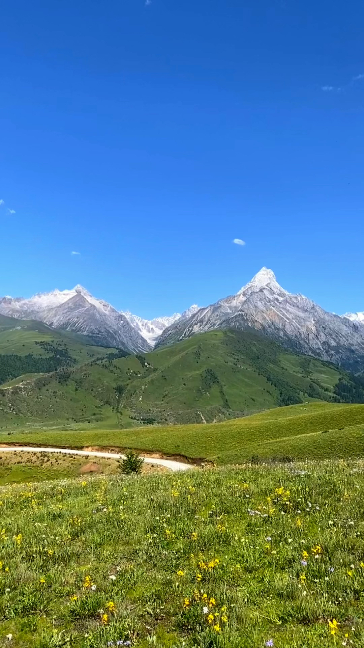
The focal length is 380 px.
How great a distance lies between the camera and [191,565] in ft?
34.4

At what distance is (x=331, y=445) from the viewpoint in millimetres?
54375

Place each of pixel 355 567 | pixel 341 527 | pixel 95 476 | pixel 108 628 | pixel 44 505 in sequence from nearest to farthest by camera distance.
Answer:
pixel 108 628
pixel 355 567
pixel 341 527
pixel 44 505
pixel 95 476

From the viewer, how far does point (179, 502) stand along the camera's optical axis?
49.0 feet

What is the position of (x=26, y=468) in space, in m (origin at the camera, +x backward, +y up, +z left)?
(-77.00, -29.44, 31.78)

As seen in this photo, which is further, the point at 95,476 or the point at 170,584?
the point at 95,476

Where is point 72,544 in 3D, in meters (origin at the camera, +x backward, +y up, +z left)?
(-12.09, -7.08, 3.50)

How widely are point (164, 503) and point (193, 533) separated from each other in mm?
3313

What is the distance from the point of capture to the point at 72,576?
10109 mm

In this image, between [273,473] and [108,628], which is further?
[273,473]

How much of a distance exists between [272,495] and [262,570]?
481 centimetres

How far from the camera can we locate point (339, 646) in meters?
6.87

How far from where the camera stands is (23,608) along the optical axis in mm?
8984

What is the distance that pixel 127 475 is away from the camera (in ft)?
82.7

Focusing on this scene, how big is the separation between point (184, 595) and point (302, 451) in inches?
2014

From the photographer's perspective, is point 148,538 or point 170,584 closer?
point 170,584

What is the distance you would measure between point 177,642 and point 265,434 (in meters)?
70.8

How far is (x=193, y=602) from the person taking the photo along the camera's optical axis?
28.5 ft

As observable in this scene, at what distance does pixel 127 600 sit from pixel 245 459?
180 feet

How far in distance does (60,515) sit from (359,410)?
235ft

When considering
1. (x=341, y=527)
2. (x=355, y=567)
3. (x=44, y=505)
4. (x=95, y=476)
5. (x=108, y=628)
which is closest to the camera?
(x=108, y=628)

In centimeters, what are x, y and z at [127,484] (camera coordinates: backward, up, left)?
(-1928, -822, 277)

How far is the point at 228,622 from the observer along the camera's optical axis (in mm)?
7789
